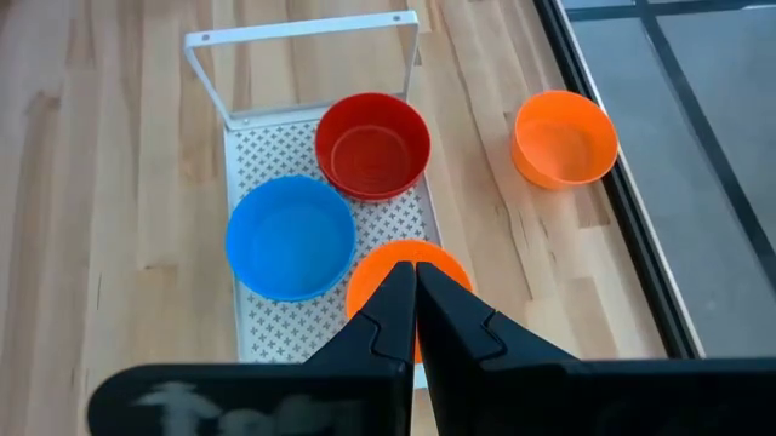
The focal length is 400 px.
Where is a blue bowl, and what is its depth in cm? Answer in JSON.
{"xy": [292, 223], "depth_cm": 41.7}
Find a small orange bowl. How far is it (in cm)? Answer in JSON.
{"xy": [564, 144], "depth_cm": 48.7}
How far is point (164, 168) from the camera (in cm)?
44.4
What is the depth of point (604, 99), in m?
1.581
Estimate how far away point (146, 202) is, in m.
0.429
